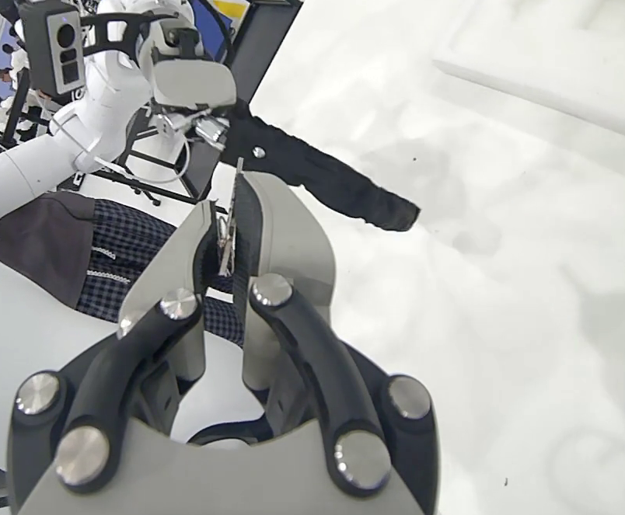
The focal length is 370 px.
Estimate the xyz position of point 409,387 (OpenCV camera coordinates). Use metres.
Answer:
(0.018, 0.025, 0.082)

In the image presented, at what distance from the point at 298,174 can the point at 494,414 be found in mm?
333

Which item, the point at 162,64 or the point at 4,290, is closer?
the point at 162,64

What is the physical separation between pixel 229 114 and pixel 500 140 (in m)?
0.354

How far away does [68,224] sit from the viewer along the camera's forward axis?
0.897 m

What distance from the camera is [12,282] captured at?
1.245 ft

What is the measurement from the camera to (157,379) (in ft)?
0.259

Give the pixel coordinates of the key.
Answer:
(227, 245)

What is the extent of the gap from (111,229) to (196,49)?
2.862ft

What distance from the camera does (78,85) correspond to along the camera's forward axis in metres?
0.267

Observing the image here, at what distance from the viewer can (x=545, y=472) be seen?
39.7cm

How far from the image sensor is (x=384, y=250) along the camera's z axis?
0.549 meters

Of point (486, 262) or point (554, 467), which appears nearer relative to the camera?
point (554, 467)

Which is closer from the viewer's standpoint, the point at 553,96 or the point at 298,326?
the point at 298,326

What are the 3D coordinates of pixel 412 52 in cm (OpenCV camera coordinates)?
(15.2, -30.9, 56.0)

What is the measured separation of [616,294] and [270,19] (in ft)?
4.282

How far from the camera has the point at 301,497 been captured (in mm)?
61

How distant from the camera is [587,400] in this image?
385 millimetres
